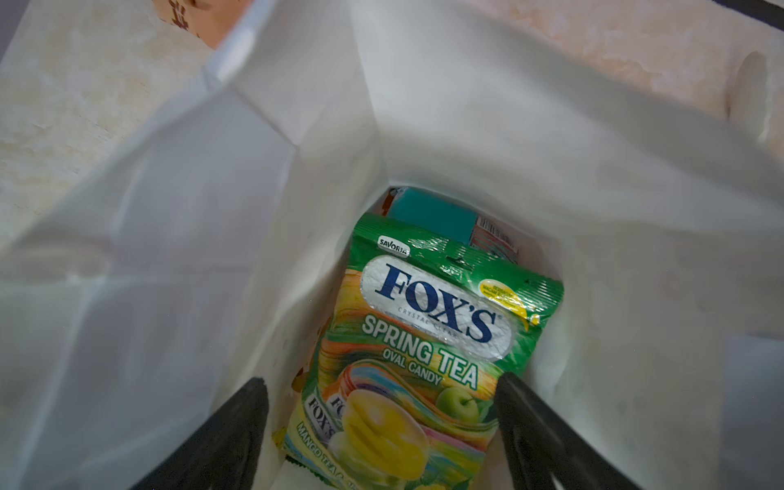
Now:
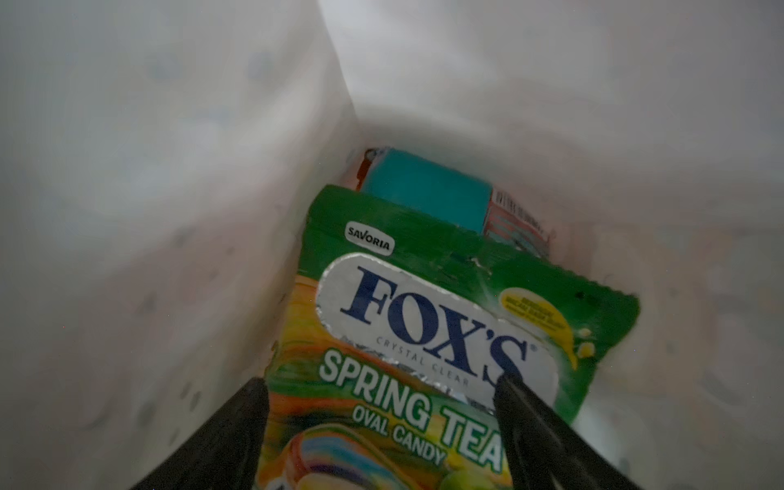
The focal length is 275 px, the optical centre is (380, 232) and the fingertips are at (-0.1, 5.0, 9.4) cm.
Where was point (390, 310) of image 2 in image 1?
[407, 291]
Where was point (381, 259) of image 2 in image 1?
[401, 259]
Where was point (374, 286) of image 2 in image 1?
[397, 276]
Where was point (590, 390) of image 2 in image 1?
[537, 345]
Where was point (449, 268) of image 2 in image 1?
[445, 266]
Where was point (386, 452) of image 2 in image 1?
[404, 377]
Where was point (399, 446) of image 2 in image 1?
[412, 374]
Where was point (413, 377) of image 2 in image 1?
[421, 332]
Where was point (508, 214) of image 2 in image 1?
[488, 233]
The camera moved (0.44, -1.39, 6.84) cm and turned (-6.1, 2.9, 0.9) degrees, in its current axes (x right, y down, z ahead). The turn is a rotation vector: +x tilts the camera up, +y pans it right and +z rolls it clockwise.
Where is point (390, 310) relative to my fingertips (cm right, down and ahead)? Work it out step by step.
In image 1: (407, 291)
Lens distortion: small
Corrected for the turn = (407, 291) rotated by (6.1, -2.9, -0.9) degrees = (393, 260)
Shift in y = 260 - 310 = -50 px
Pixels from centre = 260 - 232 = 28 px
Depth = (focal length * move down - pixels from centre * move ahead) / shift = (275 * (-1.39) - 28 * 6.84) / (-50) = (-382.25 - 191.52) / (-50) = -573.77 / (-50) = 11.5 cm
Right of the camera ~ 0.4 cm
Down from the camera ~ 3.0 cm
From the fingertips = (right, down, depth) - fingertips = (0.4, 3.0, 11.5) - (-0.1, 5.0, 9.4) = (0.5, -2.0, 2.1) cm
Between the fingers? no
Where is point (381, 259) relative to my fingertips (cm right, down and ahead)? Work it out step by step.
In image 1: (401, 259)
Lens distortion: small
Corrected for the turn = (401, 259) rotated by (6.1, -2.9, -0.9) degrees = (387, 229)
Shift in y = 229 - 259 = -30 px
Pixels from centre = 229 - 232 = -3 px
Depth = (focal length * move down - pixels from centre * move ahead) / shift = (275 * (-1.39) - (-3) * 6.84) / (-30) = (-382.25 - (-20.52)) / (-30) = -361.73 / (-30) = 12.1 cm
Right of the camera = (x - centre x) * depth / focal length = (381 - 380) * 12.1 / 275 = 0.0 cm
Down from the camera = (y - centre y) * depth / focal length = (259 - 232) * 12.1 / 275 = 1.2 cm
From the fingertips = (right, down, depth) - fingertips = (0.0, 1.2, 12.1) - (-0.1, 5.0, 9.4) = (0.1, -3.8, 2.7) cm
Between the fingers? no
